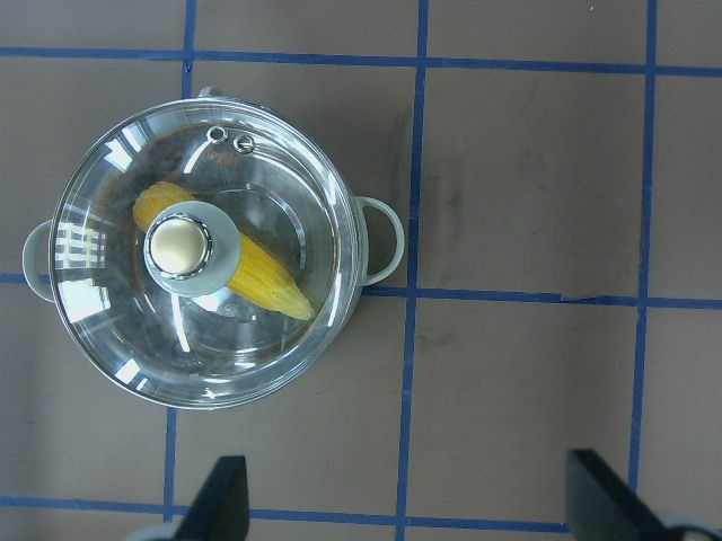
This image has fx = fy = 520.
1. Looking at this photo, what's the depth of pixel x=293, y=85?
21.3 in
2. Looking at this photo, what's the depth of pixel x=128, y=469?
21.6 in
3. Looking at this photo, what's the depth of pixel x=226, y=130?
16.6 in
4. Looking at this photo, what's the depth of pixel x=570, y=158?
21.1 in
